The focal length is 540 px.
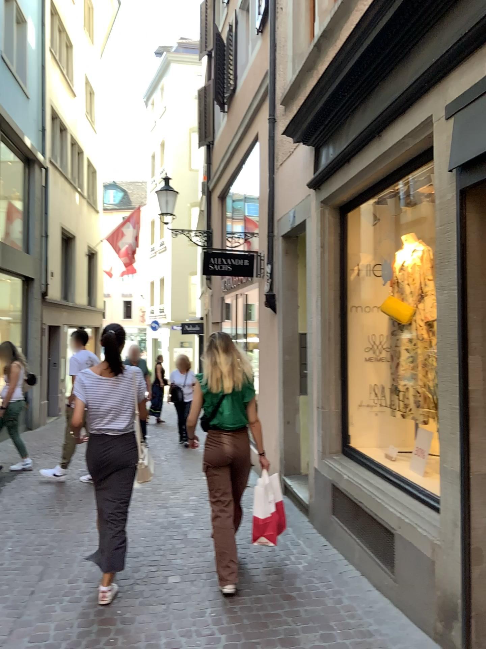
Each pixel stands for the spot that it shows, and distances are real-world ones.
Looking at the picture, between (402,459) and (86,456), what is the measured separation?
2.28 m

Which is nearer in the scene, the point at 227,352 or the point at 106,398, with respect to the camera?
the point at 106,398

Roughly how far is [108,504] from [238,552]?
118cm

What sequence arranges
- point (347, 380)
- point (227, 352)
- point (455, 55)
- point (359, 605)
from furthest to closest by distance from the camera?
point (347, 380) > point (227, 352) > point (359, 605) > point (455, 55)

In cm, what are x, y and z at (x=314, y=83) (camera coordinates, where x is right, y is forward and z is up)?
(48, 371, 164)

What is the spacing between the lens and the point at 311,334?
178 inches

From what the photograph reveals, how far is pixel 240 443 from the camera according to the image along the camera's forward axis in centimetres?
361

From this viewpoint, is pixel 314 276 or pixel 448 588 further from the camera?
pixel 314 276

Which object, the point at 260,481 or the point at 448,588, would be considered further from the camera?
the point at 260,481

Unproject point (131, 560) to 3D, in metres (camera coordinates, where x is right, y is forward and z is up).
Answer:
(-0.79, 3.82, -1.68)

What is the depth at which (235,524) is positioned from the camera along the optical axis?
3773 millimetres

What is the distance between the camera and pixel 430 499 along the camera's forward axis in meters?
3.03

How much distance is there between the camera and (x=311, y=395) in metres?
4.54

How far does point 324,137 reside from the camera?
13.4 ft

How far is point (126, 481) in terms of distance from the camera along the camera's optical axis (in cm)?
335

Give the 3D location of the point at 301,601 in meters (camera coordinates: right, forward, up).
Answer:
(0.33, 3.16, -1.63)

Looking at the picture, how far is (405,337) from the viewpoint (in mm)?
3893

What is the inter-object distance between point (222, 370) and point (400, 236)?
1.76 meters

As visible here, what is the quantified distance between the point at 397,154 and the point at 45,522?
4.08 metres

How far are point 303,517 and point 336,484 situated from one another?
102 centimetres

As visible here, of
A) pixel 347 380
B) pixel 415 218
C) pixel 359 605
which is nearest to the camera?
pixel 359 605

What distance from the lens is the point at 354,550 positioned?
3.61 metres

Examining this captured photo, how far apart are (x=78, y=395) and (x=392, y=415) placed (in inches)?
91.4
